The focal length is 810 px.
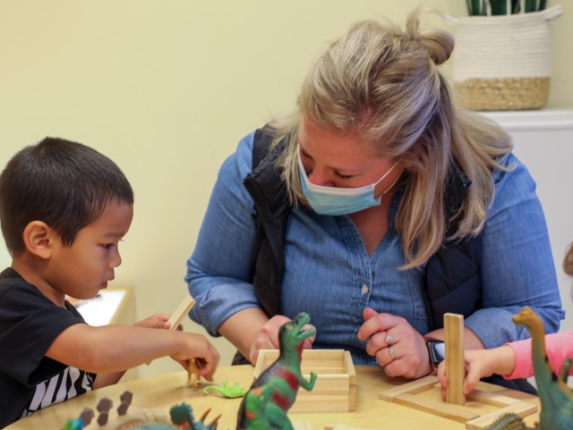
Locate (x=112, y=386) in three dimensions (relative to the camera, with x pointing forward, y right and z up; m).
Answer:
(1.23, -0.26, -0.26)

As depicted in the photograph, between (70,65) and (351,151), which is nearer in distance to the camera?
(351,151)

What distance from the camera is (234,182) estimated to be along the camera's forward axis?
59.6 inches

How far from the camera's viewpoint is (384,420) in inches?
42.7

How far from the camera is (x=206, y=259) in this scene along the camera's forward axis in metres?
1.55

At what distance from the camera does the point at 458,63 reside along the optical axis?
2.37 m

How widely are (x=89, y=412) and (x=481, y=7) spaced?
185 centimetres

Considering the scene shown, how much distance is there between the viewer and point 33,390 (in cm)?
118

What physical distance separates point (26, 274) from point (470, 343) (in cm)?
71

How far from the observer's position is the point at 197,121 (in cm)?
244

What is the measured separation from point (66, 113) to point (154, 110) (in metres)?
0.26

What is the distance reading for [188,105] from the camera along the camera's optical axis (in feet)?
7.99

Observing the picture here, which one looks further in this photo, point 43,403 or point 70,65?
point 70,65

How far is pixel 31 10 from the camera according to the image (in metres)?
2.35

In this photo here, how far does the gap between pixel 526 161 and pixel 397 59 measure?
3.65 ft

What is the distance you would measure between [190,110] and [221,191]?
96 cm

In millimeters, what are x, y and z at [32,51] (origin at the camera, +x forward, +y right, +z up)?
(2367, -737, 476)

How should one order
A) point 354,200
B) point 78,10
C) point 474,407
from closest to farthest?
1. point 474,407
2. point 354,200
3. point 78,10

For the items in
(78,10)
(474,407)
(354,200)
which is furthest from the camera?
(78,10)

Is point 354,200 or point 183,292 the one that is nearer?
point 354,200

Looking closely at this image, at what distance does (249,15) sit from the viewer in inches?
94.6

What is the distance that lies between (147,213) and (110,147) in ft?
0.74

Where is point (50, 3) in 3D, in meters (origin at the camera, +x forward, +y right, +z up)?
(2.35, -0.68, 0.61)
